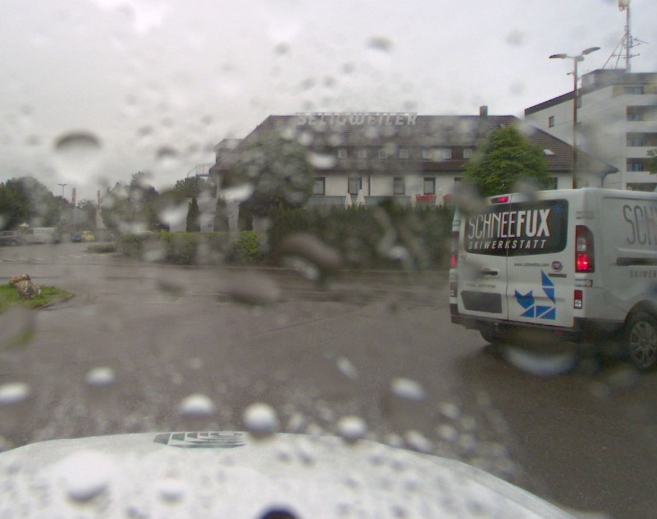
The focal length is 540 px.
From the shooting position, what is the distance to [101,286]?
1571 centimetres

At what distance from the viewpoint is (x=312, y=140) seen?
162ft

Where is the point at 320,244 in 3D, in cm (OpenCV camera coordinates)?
(-61, -72, 2689)

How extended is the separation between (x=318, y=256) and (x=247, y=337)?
19101 millimetres

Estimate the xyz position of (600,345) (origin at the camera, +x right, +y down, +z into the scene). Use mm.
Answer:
(2738, 869, 6757)

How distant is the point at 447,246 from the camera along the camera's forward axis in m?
7.83

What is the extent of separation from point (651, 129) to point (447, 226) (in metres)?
71.9

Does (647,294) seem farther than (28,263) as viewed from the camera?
No

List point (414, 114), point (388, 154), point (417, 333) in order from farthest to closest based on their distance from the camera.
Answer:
point (414, 114) → point (388, 154) → point (417, 333)

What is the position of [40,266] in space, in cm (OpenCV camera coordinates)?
(-1478, 45, 2554)

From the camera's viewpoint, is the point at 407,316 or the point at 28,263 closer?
the point at 407,316

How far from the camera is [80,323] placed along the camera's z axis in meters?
8.48

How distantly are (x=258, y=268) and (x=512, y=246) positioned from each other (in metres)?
19.9

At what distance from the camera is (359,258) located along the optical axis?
26.7 metres

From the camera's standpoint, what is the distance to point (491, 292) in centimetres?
714

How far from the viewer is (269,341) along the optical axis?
25.1 ft

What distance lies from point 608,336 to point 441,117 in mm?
51555

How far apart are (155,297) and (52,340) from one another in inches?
216

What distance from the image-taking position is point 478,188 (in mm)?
27950

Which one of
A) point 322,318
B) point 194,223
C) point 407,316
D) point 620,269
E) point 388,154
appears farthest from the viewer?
point 388,154

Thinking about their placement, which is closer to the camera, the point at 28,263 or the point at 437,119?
the point at 28,263

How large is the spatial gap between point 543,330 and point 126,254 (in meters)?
29.7

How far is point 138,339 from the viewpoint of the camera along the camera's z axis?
7282mm
